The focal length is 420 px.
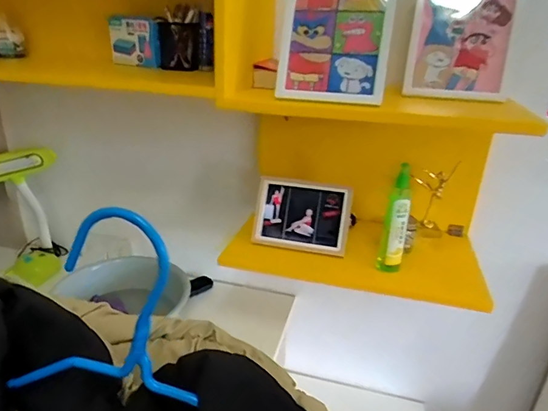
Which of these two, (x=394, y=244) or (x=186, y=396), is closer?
(x=186, y=396)

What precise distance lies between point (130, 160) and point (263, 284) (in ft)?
1.585

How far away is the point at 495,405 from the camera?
3.486 ft

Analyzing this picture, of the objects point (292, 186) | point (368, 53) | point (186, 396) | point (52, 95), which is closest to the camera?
point (186, 396)

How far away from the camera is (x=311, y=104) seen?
666 mm

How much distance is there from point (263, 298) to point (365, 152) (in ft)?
1.638

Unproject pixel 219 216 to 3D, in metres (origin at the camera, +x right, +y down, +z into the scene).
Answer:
(-0.139, 0.029, 1.067)

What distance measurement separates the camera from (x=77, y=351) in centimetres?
26.3

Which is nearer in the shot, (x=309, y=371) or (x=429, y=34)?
(x=429, y=34)

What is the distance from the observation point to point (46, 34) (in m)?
0.985

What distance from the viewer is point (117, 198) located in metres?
1.132

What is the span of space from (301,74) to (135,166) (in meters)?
0.564

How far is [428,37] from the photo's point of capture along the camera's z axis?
2.323ft

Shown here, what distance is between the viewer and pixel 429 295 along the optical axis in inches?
28.76

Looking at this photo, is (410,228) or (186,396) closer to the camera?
(186,396)

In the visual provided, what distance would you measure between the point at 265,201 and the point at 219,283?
387 mm

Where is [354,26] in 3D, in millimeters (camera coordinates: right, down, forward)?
(122, -272, 645)

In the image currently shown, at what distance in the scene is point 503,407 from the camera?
1055 mm

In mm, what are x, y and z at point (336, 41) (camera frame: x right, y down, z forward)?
(95, -250, 645)

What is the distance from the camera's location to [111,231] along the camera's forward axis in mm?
1181

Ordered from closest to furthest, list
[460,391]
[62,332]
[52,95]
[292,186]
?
[62,332]
[292,186]
[52,95]
[460,391]

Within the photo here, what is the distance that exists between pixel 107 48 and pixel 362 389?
1.096m

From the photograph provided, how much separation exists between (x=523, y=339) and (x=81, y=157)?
3.803 feet
